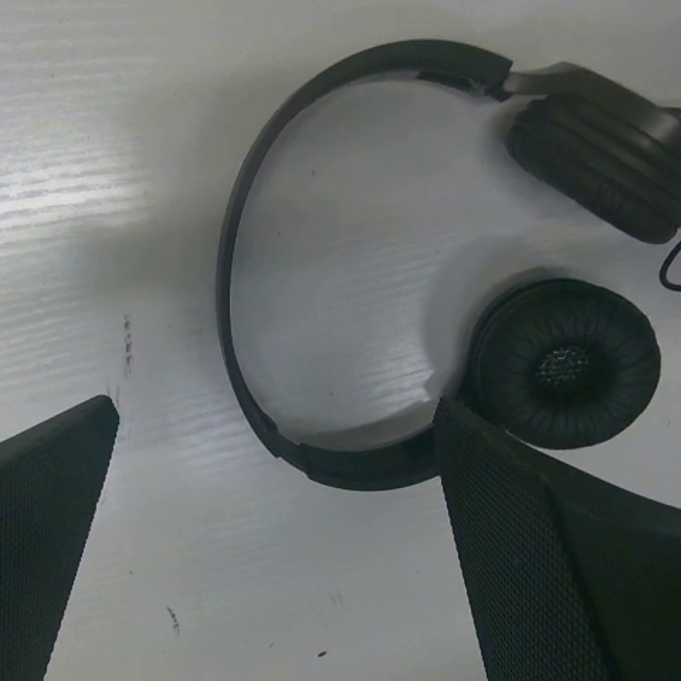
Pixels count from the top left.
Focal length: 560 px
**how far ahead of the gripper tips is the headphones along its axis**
Looks like 0.05 m.

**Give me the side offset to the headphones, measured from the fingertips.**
It comes to 0.11 m to the right.

